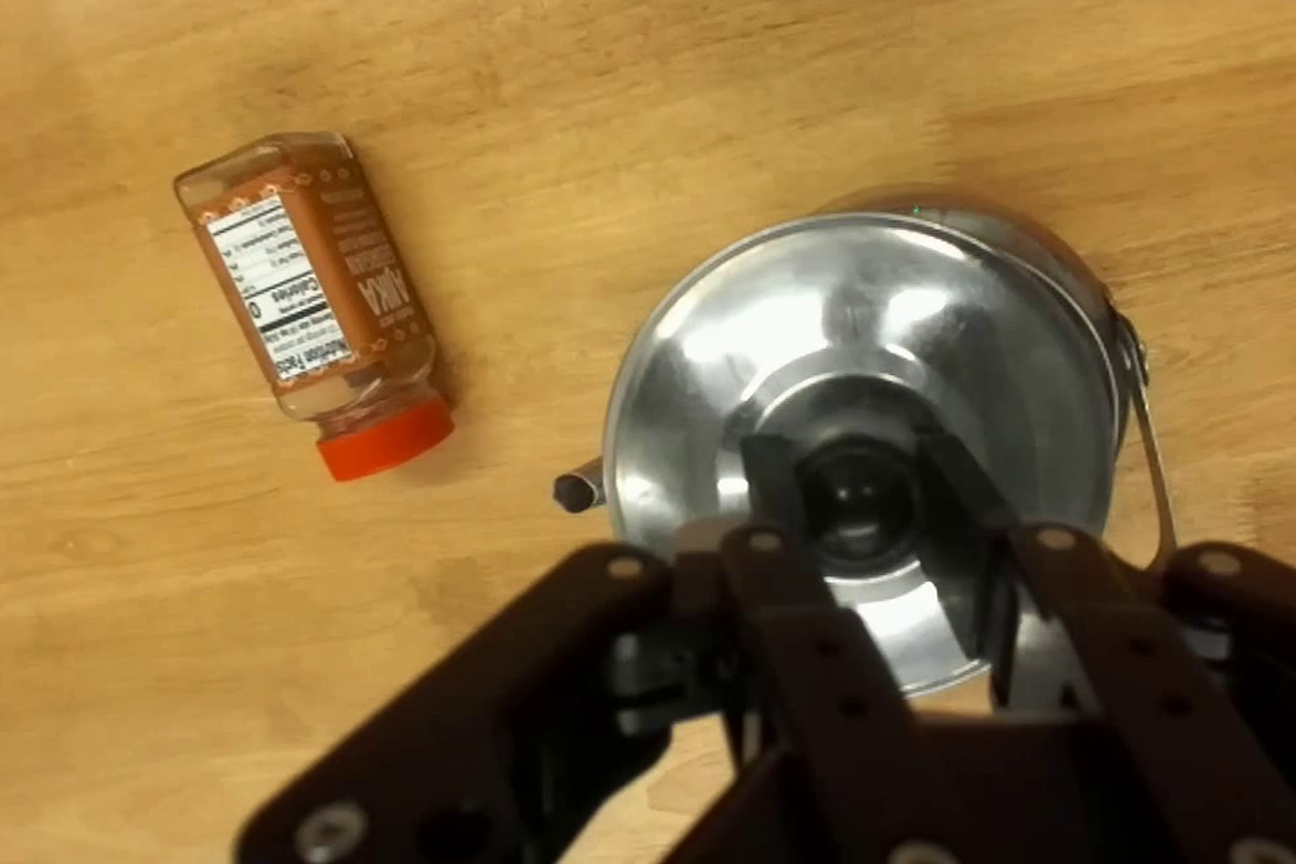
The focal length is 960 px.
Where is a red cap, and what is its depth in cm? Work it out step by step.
Pixel: (357, 454)
Opposite edges: (327, 465), (451, 416)
Size in the image = √((451 - 327)² + (465 - 416)²) = 133 px
Physical size ≈ 4.2 cm
Depth = focal length · physical size / size in the image = 960 · 4.2 / 133 = 30.3 cm
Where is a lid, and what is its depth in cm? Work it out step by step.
Pixel: (868, 326)
Opposite edges: (613, 391), (1109, 366)
Size in the image = √((1109 - 613)² + (391 - 366)²) = 497 px
Physical size ≈ 9.3 cm
Depth = focal length · physical size / size in the image = 960 · 9.3 / 497 = 18.0 cm
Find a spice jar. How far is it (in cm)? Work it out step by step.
Pixel: (281, 205)
Opposite edges: (251, 144), (401, 462)
Size in the image = √((401 - 251)² + (462 - 144)²) = 352 px
Physical size ≈ 10.6 cm
Depth = focal length · physical size / size in the image = 960 · 10.6 / 352 = 28.9 cm
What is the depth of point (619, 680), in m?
0.114
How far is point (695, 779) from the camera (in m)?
0.378
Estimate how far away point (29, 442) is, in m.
0.377
